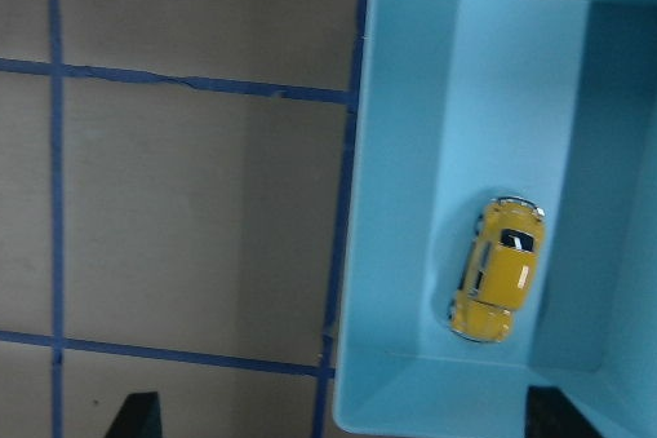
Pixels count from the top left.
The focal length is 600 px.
Looking through the camera, the yellow beetle car is about 0.450 metres away.
The lateral move that lines the hand up with the yellow beetle car is 0.141 metres to the right.
